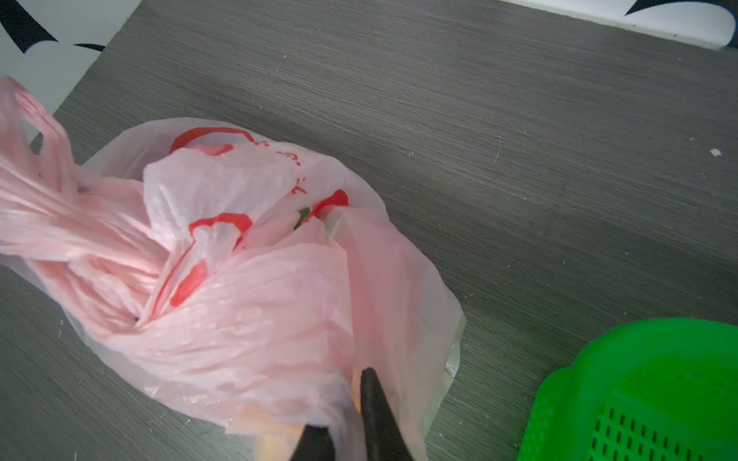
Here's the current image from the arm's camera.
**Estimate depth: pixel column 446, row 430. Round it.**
0.20 m

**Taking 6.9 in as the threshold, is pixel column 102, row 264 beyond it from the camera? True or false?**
False

